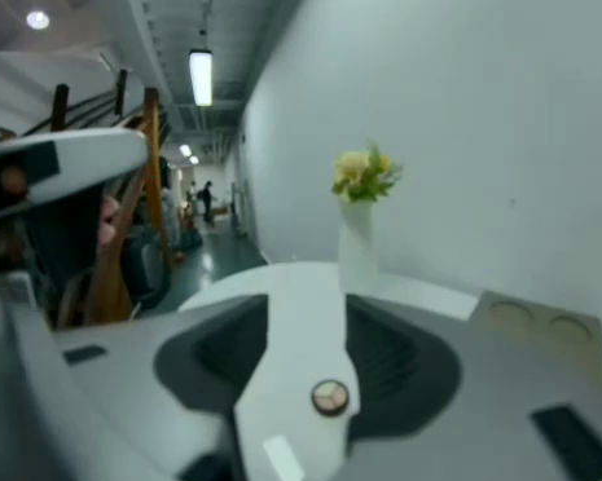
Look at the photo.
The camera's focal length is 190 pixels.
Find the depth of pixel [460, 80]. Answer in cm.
25.9 cm

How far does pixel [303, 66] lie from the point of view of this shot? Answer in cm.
81.3 cm

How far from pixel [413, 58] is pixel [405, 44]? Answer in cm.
5.7 cm

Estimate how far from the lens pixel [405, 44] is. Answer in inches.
12.7 in

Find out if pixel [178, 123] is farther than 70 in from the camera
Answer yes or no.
yes

